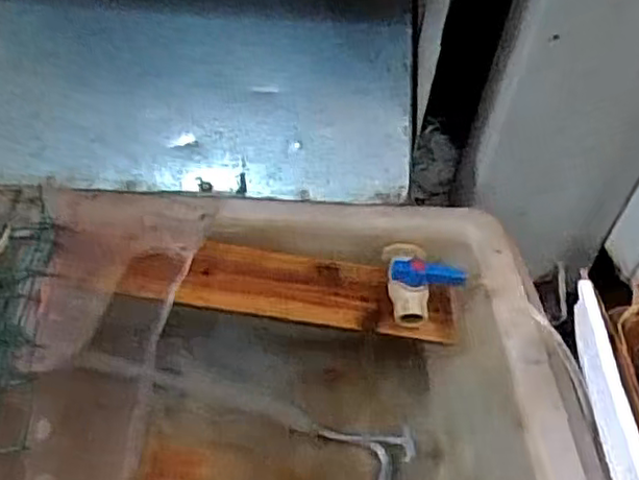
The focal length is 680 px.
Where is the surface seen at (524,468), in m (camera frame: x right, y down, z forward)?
(0.207, 0.230, 0.695)

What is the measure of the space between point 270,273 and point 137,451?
0.763ft

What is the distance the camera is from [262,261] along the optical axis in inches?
29.36

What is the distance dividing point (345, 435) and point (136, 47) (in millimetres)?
497

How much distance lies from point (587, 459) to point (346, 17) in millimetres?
552

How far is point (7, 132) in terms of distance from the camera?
765mm

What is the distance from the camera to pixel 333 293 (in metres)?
0.737

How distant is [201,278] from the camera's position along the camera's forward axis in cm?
71.6

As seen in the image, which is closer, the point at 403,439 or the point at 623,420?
the point at 623,420

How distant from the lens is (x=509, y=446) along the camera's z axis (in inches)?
27.89

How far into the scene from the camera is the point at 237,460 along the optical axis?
724mm

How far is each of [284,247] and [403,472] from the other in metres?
0.274

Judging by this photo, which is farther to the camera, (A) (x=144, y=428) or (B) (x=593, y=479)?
(A) (x=144, y=428)

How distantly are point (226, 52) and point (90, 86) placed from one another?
0.528 feet

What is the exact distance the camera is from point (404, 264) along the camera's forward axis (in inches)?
28.45

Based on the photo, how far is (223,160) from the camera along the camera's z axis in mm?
781

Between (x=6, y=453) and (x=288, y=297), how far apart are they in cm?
30.8

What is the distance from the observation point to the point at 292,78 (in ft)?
2.595

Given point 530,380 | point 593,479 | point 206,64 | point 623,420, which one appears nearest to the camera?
point 623,420

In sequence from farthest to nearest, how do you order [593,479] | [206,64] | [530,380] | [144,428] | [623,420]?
1. [206,64]
2. [144,428]
3. [530,380]
4. [593,479]
5. [623,420]

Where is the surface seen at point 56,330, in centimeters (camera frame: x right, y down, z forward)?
(-24.9, 8.6, 63.4)

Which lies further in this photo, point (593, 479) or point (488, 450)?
point (488, 450)

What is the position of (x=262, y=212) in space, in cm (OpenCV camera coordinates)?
(-6.5, -3.1, 76.3)
